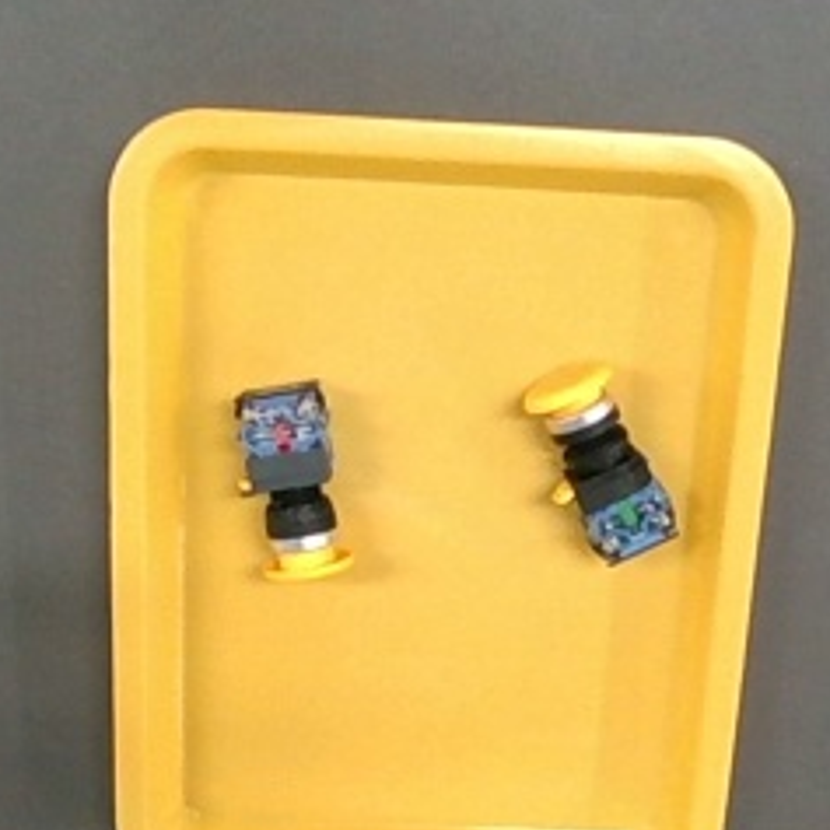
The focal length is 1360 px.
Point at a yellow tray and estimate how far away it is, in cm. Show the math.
Location: (485, 719)
Edges: (113, 499), (756, 528)
Span in pixels = √((756 − 113)² + (528 − 499)²) = 644 px
Real span ≈ 26.2 cm
Depth = focal length × real span / span in pixels = 1360 × 26.2 / 644 = 55.3 cm
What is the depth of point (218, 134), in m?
0.511
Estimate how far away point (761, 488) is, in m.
0.549
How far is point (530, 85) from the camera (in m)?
0.536
